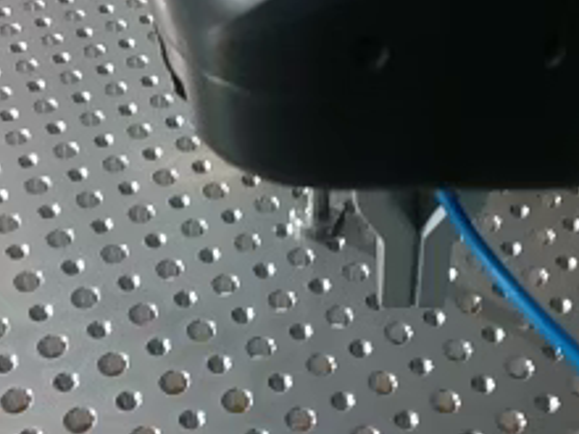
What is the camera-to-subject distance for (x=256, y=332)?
0.844 ft

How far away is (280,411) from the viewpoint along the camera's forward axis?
238 mm

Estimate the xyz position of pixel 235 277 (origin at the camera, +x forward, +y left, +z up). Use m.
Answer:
(0.273, 0.018, -0.021)

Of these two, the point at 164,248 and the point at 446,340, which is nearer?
the point at 446,340

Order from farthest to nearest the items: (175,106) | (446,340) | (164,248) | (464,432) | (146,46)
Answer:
(146,46) > (175,106) > (164,248) > (446,340) > (464,432)

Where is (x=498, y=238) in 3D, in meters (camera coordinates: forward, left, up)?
(0.287, -0.076, -0.008)

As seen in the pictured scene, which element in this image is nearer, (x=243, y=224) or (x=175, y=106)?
(x=243, y=224)

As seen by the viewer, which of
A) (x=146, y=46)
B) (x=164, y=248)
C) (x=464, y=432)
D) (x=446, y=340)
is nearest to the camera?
(x=464, y=432)

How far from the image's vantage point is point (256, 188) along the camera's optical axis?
0.302 meters

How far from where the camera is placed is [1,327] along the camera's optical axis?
0.259 m

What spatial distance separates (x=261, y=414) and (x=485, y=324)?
8.0cm

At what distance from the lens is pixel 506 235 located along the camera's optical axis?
0.942ft

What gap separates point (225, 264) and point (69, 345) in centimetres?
5.7

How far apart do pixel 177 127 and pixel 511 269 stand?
14.4cm

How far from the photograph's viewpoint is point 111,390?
242mm

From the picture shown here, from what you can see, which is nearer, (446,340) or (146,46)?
(446,340)

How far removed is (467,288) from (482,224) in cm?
3.2

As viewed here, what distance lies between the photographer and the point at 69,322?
0.850ft

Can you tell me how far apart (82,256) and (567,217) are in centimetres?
17.5

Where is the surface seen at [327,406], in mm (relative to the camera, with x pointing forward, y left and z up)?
(239, -11, -57)

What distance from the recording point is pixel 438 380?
0.805 ft

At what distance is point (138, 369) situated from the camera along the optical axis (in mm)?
248

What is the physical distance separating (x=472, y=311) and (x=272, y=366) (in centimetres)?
7.2
